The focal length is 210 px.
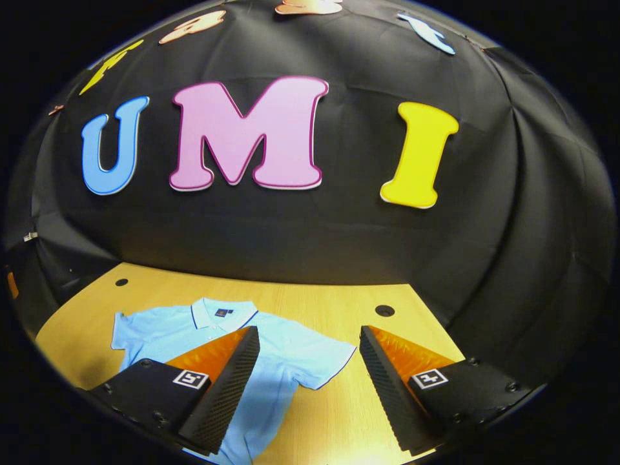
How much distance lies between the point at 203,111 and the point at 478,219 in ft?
2.644

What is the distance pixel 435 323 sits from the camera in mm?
405

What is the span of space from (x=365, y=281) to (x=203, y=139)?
2.065 ft

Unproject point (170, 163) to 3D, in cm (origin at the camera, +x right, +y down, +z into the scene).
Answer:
(-35.3, -20.3, 41.2)

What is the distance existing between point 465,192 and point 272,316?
2.116 feet

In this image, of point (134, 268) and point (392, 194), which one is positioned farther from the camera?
point (134, 268)

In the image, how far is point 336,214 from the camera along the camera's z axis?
50.5 centimetres

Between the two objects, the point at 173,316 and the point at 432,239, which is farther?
the point at 432,239

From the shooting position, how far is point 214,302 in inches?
18.73

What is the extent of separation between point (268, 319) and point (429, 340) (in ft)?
1.256

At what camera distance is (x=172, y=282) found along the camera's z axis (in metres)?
0.537

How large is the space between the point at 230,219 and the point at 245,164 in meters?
0.165

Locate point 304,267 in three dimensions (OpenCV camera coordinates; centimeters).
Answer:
(-1.6, 11.4, 58.3)

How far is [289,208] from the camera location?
1.618ft

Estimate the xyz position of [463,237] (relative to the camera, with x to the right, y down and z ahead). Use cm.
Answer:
(46.2, 1.3, 50.0)

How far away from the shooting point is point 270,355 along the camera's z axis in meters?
0.322

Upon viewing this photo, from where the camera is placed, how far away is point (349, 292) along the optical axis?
57.5 centimetres

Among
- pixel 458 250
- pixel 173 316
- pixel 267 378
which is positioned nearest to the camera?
pixel 267 378

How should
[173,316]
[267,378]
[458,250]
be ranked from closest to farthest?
1. [267,378]
2. [173,316]
3. [458,250]

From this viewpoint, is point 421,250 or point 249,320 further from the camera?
point 421,250

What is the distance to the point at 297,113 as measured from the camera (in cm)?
38.4

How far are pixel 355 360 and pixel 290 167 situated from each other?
18.77 inches

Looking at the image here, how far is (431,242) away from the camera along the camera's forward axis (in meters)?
0.543
